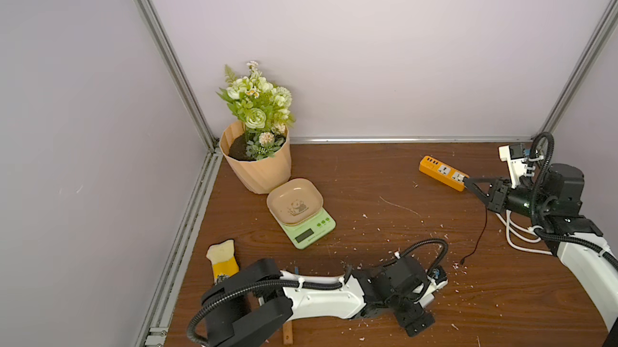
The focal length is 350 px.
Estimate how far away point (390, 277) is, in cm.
66.8
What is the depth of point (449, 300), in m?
0.87
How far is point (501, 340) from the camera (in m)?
0.82
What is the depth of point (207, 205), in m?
1.08
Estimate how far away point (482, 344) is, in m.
0.81
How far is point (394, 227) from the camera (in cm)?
101.2
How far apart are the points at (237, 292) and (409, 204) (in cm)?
71.1
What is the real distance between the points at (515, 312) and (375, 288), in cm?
43.1
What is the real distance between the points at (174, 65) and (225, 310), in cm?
80.8
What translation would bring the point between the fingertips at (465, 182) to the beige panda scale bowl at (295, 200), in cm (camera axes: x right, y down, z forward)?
-43.0, 6.2, 23.5
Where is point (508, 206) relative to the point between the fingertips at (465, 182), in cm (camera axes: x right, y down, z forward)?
6.7, 4.9, -7.4
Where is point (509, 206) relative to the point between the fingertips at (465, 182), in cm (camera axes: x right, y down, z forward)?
6.8, 4.8, -7.4
